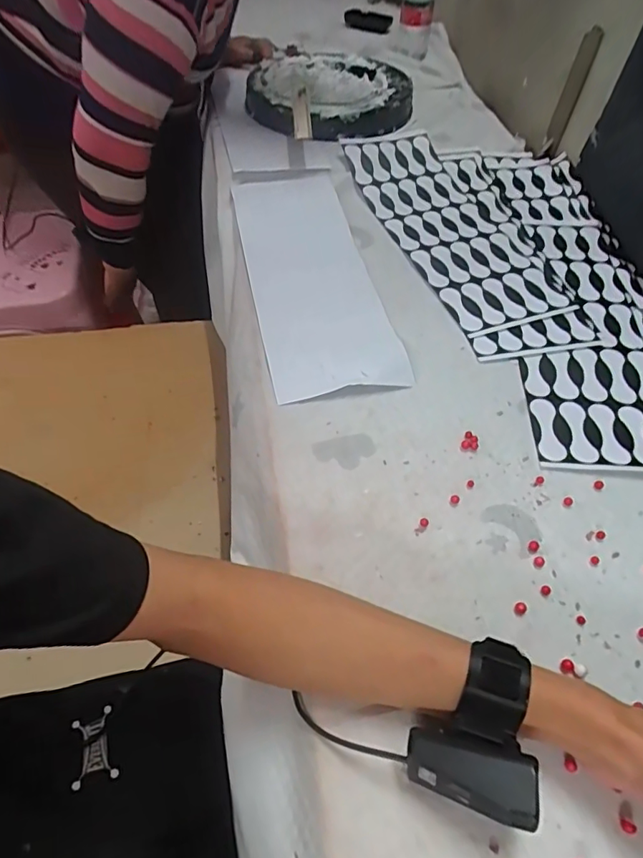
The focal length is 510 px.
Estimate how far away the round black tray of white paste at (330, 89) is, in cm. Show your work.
Opposite edges: (246, 93), (413, 101)
Actual span ≈ 28.6 cm
Span in pixels = √((413 − 246)² + (101 − 93)²) = 167 px
Distance from the camera = focal length × actual span / span in pixels = 510 × 28.6 / 167 = 87.3 cm
